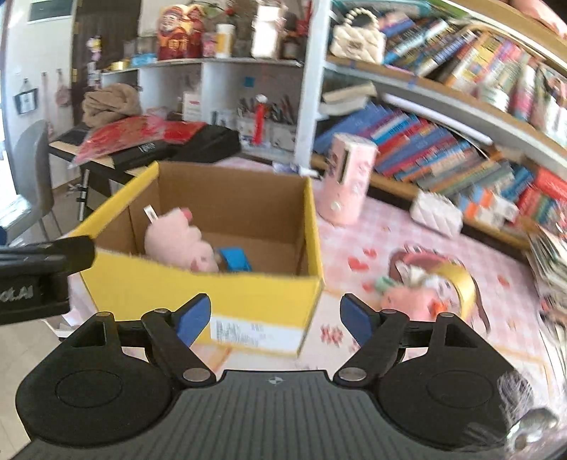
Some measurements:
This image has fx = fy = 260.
Q1. Determine whether the point at 399,95 is positioned at a distance of less than 52 in from the camera.
A1. yes

Q2. the depth at the point at 131,187? Reply in plain English.
A2. It's about 11.8 in away.

Q3. Does the camera see the point at 124,424 from a shorter distance than the point at 369,361?
A3. yes

Q4. depth of the point at 251,111
Reply in plain English.
A4. The point at 251,111 sits about 34.7 in away.

Q5. What distance separates the point at 370,409 from the camera? Reply in plain English.
A5. About 1.7 in.

Q6. Kindly provide the distance between the point at 370,409 and the point at 369,361. Reply in plain English.
A6. Just about 0.7 in.

Q7. How far back from the lens is the point at 236,278? Reply in plain English.
A7. It's roughly 7.7 in from the lens.

